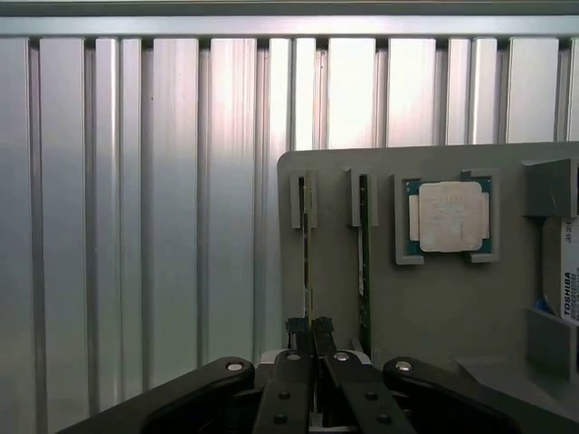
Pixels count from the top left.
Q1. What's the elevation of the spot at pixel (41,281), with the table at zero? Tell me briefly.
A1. Its height is 0.0 in.

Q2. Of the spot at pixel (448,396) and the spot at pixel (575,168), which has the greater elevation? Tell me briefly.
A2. The spot at pixel (448,396) is higher.

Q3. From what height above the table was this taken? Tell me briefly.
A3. The camera is at 9.6 in.

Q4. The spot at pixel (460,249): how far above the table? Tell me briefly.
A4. Its height is 0.9 in.

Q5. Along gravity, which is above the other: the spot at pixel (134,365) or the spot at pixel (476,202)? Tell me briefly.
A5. The spot at pixel (476,202) is higher.

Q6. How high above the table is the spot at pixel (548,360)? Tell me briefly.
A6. Its height is 1.1 in.

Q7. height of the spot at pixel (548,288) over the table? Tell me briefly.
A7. It's 0.8 in up.

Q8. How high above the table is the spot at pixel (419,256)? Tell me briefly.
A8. Its height is 0.8 in.

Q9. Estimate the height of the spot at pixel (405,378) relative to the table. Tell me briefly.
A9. It's 5.8 in up.

